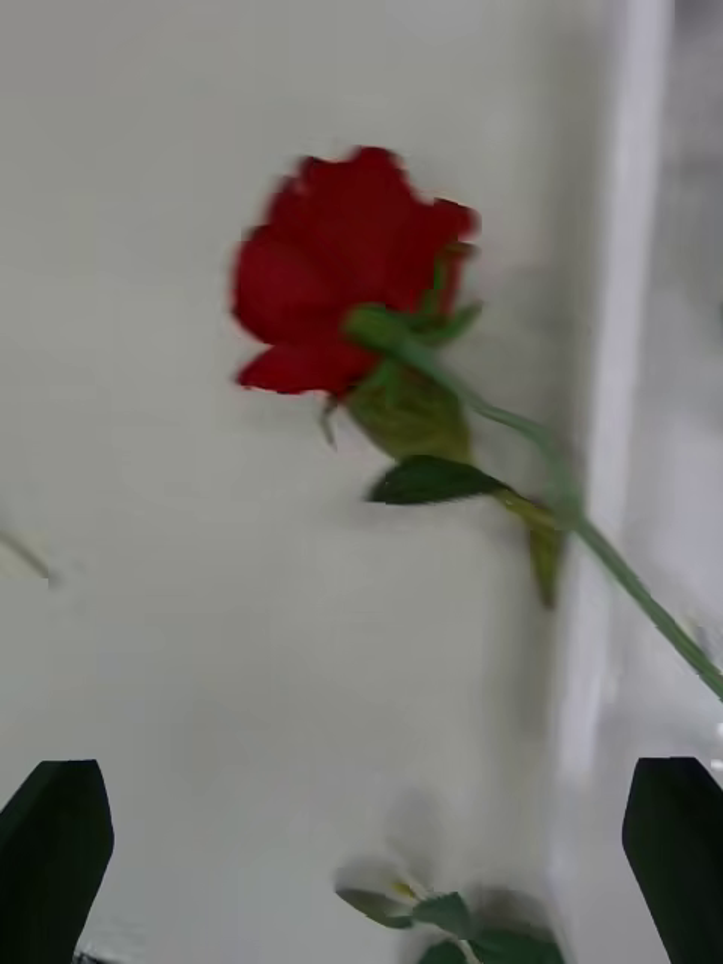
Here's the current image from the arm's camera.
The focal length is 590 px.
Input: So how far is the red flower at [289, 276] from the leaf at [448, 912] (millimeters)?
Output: about 272 mm
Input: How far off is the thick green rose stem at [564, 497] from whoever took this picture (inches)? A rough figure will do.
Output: about 9 in
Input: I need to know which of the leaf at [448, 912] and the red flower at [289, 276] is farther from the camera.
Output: the leaf
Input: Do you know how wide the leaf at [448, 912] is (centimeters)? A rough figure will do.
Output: about 2 cm
